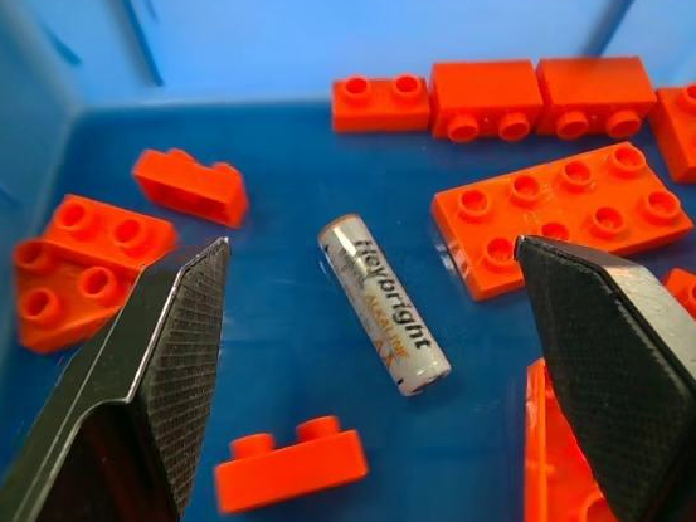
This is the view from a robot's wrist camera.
Before I go further, how long is the battery @ (384, 321)?
Answer:
Roughly 5.0 cm
width of the battery @ (384, 321)?
Answer:
Roughly 1.4 cm
What's the camera's distance to the battery @ (384, 321)?
Answer:
Roughly 12.9 cm
